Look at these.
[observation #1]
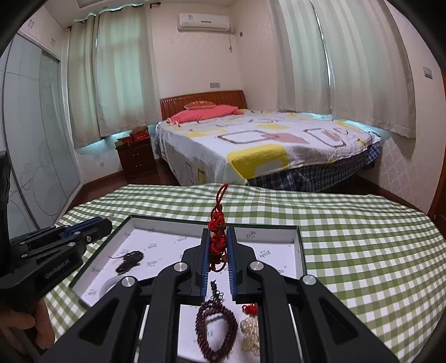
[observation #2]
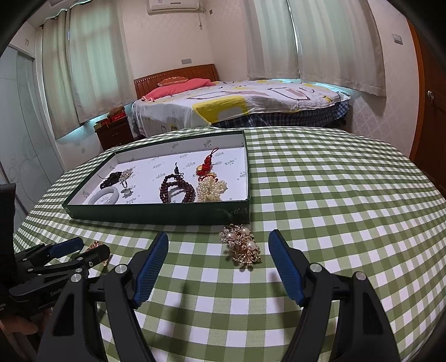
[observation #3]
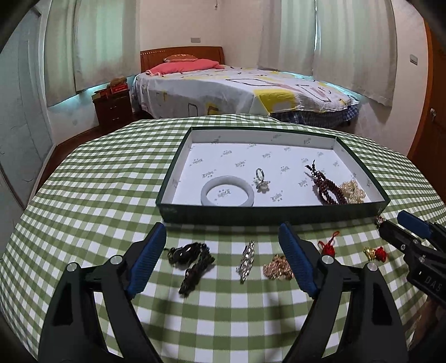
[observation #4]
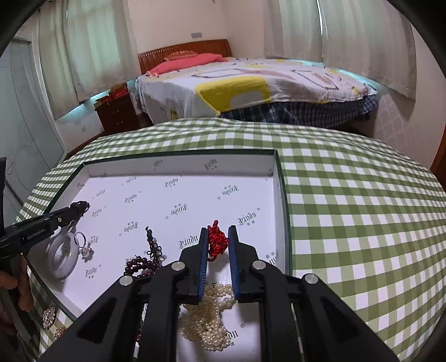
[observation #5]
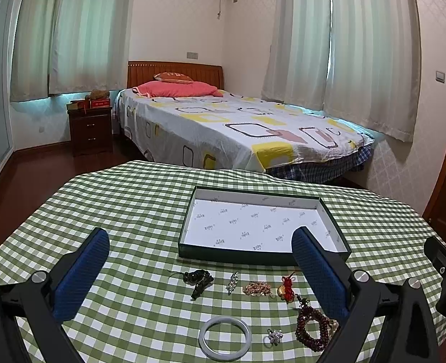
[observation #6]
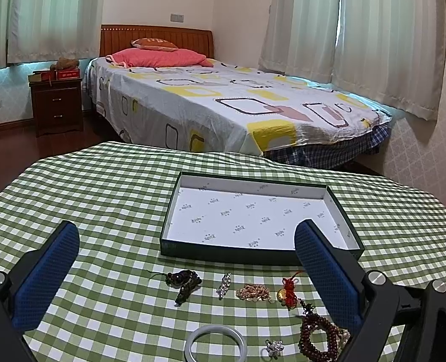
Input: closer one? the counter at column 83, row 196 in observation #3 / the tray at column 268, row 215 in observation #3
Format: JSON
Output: {"value": "tray"}
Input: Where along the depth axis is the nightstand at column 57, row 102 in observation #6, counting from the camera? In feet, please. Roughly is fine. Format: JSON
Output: {"value_ft": 6}
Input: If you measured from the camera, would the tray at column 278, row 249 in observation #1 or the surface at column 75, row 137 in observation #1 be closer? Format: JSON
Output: {"value": "tray at column 278, row 249 in observation #1"}
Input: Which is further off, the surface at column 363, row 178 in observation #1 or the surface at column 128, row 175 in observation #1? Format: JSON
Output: {"value": "surface at column 128, row 175 in observation #1"}
